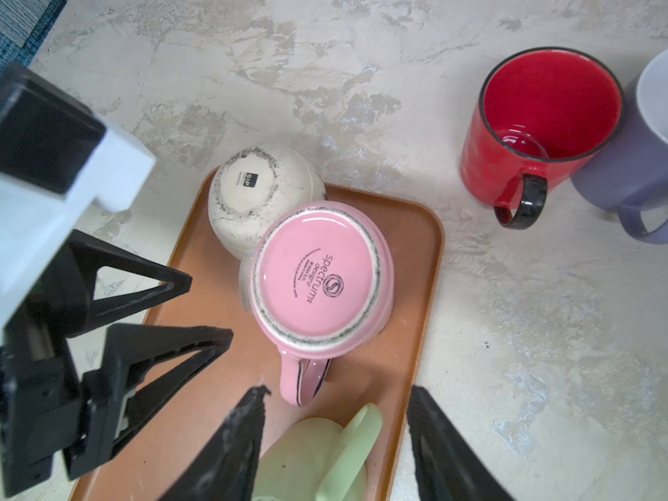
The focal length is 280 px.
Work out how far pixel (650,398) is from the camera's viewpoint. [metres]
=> About 0.207 m from the camera.
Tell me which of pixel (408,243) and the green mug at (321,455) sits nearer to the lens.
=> The green mug at (321,455), it seems.
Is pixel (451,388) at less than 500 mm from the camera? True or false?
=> True
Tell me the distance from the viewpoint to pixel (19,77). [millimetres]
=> I'd estimate 87 mm.
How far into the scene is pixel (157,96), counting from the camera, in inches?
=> Estimated at 15.5 in.
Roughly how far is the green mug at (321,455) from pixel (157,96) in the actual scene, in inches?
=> Around 17.9 in, point to point.
